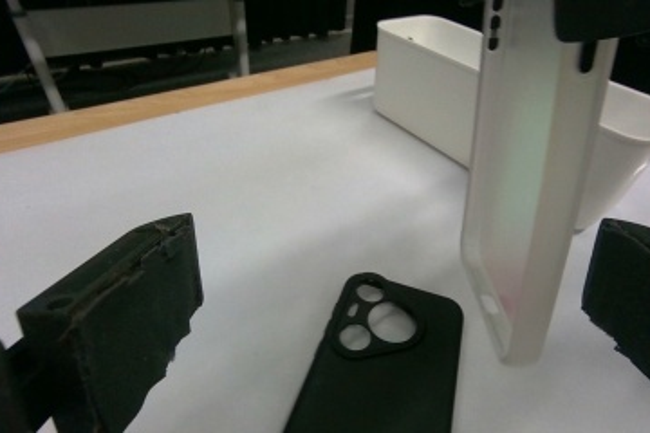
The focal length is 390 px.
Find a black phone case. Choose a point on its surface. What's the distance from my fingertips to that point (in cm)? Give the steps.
Where the fingertips would meet: at (389, 242), depth ≈ 11.4 cm
Black phone case: at (380, 370), depth ≈ 20.9 cm
Ahead = object depth - fingertip depth = 20.9 - 11.4 = 9.5 cm
Right of the fingertips ≈ 0.3 cm
Down from the fingertips ≈ 7.5 cm
Total distance = √(ahead² + right² + down²) = √(9.5² + 0.3² + 7.5²) = 12.1 cm
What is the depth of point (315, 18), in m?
2.437
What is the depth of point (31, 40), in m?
1.292
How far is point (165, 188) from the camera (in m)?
0.319
